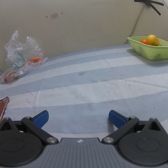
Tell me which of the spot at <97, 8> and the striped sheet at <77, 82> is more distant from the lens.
the spot at <97, 8>

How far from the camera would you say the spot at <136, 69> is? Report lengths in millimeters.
232mm

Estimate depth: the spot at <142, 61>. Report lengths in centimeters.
26.3cm

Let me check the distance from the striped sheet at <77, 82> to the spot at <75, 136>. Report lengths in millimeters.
137mm

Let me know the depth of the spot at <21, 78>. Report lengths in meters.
0.370m

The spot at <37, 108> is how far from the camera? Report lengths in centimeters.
19.9cm

